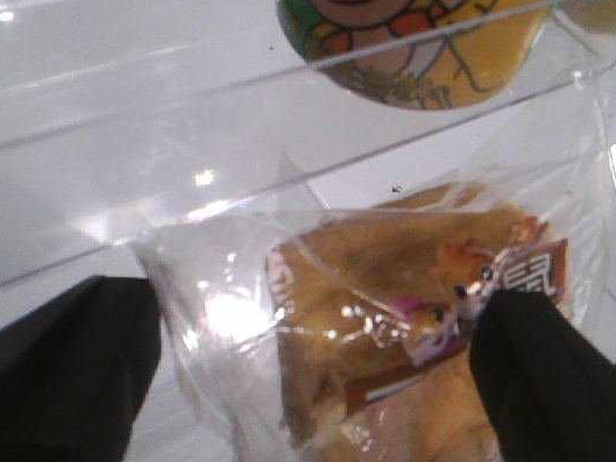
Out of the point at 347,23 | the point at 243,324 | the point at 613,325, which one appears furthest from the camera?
the point at 613,325

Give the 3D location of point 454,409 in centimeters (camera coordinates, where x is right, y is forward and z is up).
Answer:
(3.8, 15.3, -4.6)

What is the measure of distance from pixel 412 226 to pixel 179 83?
0.305 m

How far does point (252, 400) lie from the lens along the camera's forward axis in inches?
5.30

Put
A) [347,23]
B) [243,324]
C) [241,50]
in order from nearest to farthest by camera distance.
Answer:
[347,23] < [243,324] < [241,50]

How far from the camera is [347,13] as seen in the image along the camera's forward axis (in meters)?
0.117

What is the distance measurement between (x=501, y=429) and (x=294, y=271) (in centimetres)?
5.4

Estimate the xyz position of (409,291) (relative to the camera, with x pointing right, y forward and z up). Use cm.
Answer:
(2.1, 12.1, -1.3)

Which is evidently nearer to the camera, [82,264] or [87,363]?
[87,363]

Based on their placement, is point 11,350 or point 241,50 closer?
point 11,350

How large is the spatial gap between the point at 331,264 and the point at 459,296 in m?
0.029

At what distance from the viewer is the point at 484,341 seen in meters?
0.107

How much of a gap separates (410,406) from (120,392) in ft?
0.261

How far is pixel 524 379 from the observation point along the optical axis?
8.7 centimetres

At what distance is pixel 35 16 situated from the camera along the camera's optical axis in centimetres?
42.0

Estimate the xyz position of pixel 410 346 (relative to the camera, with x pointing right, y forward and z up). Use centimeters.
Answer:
(2.1, 11.8, -2.3)

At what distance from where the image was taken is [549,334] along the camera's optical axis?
0.095m

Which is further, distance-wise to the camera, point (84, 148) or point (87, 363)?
point (84, 148)

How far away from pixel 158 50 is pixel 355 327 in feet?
1.175

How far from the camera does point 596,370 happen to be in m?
0.086

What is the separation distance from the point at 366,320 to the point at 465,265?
0.090ft

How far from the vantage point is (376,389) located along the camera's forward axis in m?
0.119

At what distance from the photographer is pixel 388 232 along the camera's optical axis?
0.138m
